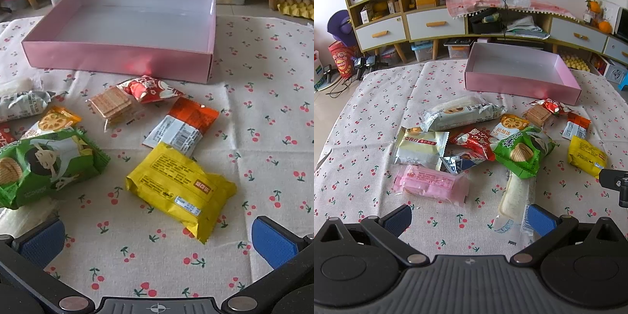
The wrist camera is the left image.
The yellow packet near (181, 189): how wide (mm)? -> 54 mm
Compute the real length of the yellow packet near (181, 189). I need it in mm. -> 84 mm
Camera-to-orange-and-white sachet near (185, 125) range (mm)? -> 296 mm
